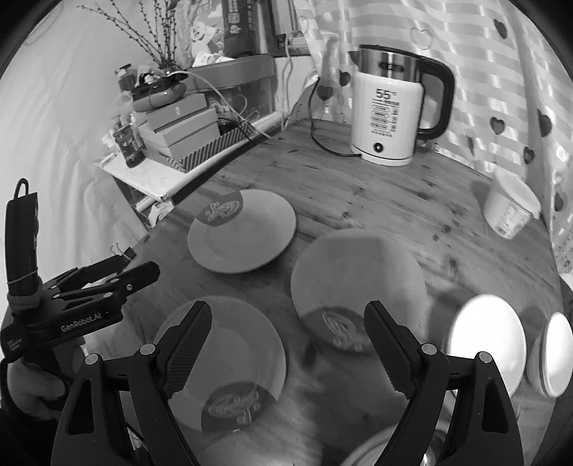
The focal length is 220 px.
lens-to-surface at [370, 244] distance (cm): 26
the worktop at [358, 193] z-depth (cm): 34
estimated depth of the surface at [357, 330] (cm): 19
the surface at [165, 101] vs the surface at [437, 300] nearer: surface at [437, 300]
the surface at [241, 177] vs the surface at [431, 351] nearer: surface at [431, 351]
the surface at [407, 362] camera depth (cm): 6
